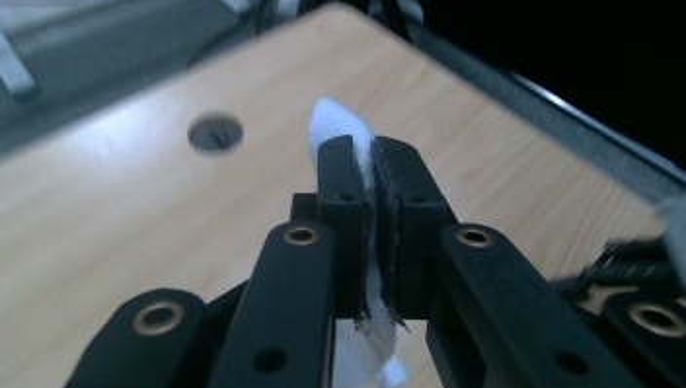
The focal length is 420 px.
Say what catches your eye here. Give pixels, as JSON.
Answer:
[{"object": "plain white sock", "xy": [336, 123]}]

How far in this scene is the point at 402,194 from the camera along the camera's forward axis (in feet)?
0.281

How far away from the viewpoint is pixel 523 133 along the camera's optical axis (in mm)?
438

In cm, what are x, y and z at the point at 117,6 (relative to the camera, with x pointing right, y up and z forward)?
(-94.0, 78.2, 171.9)

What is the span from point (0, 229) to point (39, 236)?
0.030 m

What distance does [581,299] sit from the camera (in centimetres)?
30.2

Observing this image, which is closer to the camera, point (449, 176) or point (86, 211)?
point (86, 211)

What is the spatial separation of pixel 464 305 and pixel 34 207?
36.0 cm

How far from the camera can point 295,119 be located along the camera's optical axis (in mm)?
406

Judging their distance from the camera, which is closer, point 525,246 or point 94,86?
point 525,246

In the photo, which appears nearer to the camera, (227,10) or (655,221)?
(655,221)

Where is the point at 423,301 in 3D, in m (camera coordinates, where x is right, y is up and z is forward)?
(0.017, -0.022, 0.088)

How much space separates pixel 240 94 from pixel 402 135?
0.166m

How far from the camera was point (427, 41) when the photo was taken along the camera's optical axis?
1.744 meters

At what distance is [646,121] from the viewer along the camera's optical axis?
1360mm

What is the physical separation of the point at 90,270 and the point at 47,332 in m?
0.046

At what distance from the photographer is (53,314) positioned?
276 mm

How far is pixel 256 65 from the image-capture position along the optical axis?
0.446 m
